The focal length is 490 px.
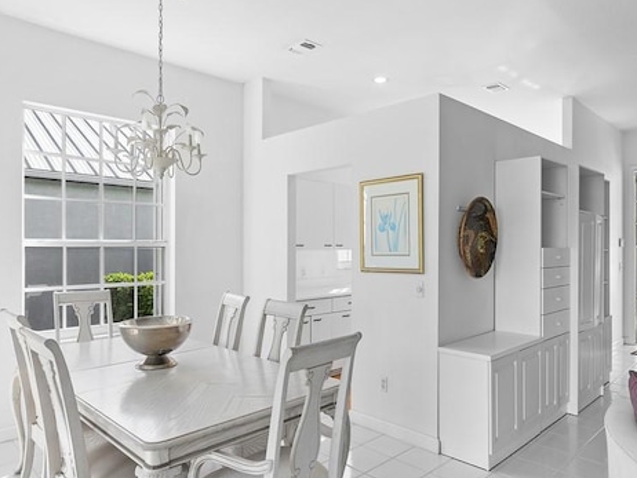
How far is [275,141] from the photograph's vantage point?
4871 millimetres

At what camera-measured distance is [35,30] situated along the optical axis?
392 centimetres

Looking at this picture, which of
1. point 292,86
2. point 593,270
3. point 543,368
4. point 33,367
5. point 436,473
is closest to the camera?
point 33,367

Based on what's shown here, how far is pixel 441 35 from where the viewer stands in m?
3.82

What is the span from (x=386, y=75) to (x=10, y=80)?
3131mm

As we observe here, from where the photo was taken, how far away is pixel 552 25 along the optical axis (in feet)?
11.7

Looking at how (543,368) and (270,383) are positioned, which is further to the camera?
(543,368)

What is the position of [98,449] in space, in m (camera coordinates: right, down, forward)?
(-0.98, 0.95, 2.24)

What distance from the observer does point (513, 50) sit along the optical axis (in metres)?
4.03

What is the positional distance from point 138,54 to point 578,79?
4.09m

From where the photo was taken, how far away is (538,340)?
3.53 meters

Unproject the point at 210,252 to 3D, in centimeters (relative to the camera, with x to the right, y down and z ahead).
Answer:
(-108, 14, 498)

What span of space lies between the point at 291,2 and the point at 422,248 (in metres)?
1.93

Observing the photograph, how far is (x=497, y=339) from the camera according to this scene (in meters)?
3.56

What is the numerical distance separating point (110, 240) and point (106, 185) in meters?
0.48

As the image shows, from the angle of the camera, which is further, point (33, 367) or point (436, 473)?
point (436, 473)

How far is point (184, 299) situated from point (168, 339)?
220 cm

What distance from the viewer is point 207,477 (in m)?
2.01

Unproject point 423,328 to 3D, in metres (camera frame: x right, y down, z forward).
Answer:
(0.76, 0.64, 3.47)

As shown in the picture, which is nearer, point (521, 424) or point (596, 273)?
point (521, 424)

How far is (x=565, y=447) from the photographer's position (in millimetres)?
3366

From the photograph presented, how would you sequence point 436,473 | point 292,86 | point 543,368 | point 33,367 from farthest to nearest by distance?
point 292,86 → point 543,368 → point 436,473 → point 33,367

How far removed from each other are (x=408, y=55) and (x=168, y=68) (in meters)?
2.21
